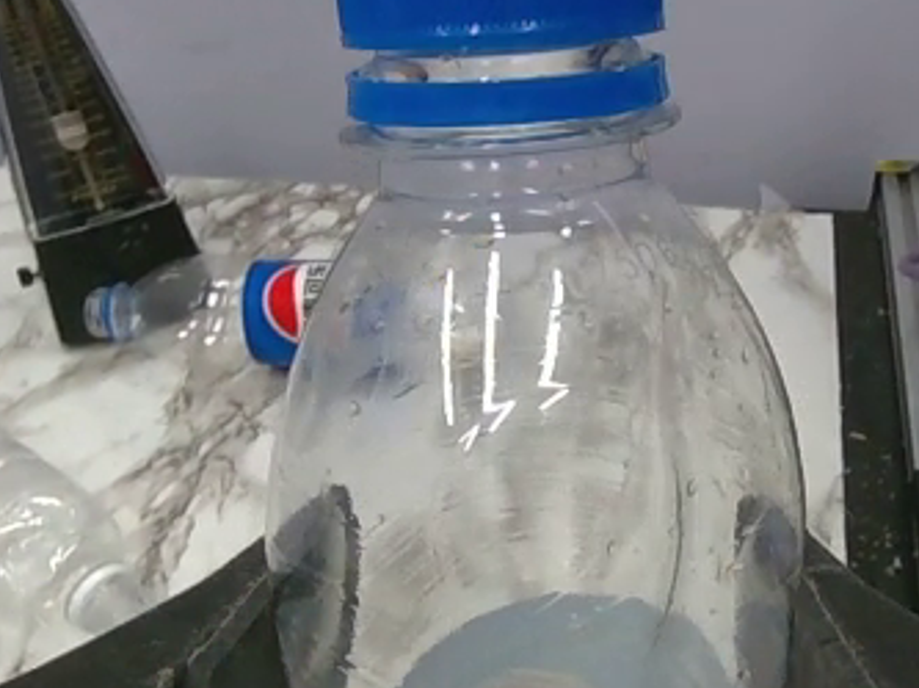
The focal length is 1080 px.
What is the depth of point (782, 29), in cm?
69.2
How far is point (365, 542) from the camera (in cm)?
9.8
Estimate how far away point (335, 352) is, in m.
0.10
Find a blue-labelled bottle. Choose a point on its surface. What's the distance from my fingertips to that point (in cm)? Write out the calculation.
Where the fingertips would meet: pixel (548, 531), depth: about 14.9 cm
Blue-labelled bottle: pixel (536, 504), depth: about 9.5 cm
Forward = object depth - fingertip depth = 9.5 - 14.9 = -5.4 cm
Right of the fingertips: about 0.1 cm
Down from the fingertips: about -0.9 cm
Distance = sqrt(forward^2 + right^2 + down^2) = sqrt((-5.4)^2 + 0.1^2 + (-0.9)^2) = 5.5 cm
